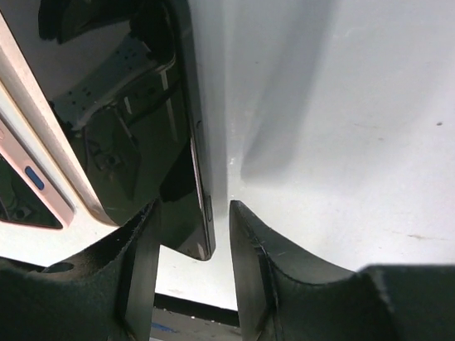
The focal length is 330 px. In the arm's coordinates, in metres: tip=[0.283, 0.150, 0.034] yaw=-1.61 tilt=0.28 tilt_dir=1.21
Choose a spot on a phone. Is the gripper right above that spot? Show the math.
Phone: at (111, 93)
Spot straight below the gripper: (198, 194)
Gap right in the picture ≈ -0.034 m
Gap up in the picture ≈ 0.051 m
Picture right, in the arm's axes = (cos(yaw), sin(yaw)) = (cos(-1.61), sin(-1.61)) = (-0.039, -0.999)
Picture up, in the arm's axes = (-sin(yaw), cos(yaw)) = (0.999, -0.039)
Move = gap right · picture right + gap up · picture up = -0.034 · (-0.039, -0.999) + 0.051 · (0.999, -0.039) = (0.052, 0.032) m
Goal = tip + move = (0.283, 0.150) + (0.052, 0.032) = (0.335, 0.182) m
Distance to move = √(0.052² + 0.032²) = 0.061 m
Lined up (within 0.02 m)? 0.061 ≥ 0.02, so no
